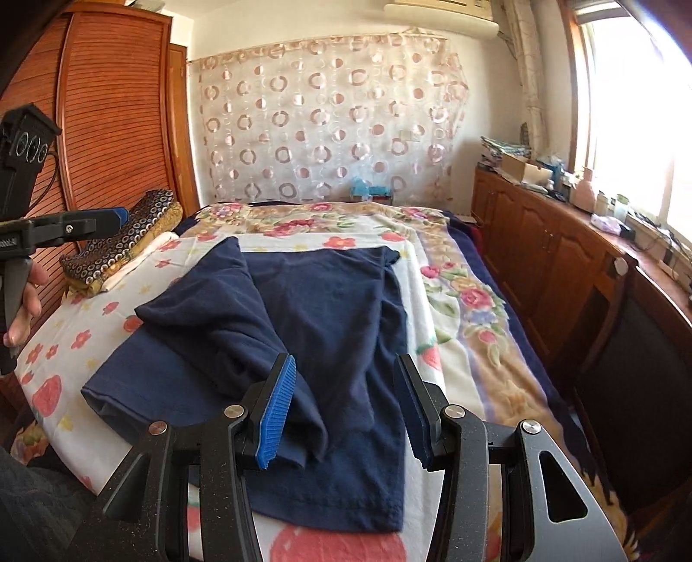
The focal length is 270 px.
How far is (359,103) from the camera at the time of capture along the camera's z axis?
160.9 cm

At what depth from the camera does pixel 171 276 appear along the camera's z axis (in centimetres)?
36.3

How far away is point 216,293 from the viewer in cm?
23.4

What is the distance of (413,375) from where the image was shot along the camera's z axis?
0.097 m

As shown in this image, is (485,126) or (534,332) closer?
(534,332)

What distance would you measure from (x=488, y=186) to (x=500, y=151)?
281 millimetres

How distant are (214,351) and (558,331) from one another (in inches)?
50.10

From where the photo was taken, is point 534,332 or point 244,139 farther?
point 244,139

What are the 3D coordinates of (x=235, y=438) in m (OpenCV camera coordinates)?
(-0.033, 0.043, 0.067)

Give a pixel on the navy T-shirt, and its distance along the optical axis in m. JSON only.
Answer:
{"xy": [328, 311], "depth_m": 0.261}

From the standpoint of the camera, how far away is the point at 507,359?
1.698 ft

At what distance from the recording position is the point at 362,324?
24.0 cm

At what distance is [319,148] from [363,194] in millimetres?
513

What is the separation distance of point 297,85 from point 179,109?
100.6 centimetres

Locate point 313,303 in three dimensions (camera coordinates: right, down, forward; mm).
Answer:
(-31, 8, 272)

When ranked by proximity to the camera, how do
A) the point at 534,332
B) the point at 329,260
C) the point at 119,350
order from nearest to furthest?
the point at 119,350 < the point at 329,260 < the point at 534,332

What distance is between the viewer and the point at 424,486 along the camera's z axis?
0.135 metres

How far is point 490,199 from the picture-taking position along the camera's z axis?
5.209 ft

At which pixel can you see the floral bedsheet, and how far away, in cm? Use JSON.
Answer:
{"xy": [458, 303], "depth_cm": 71.1}
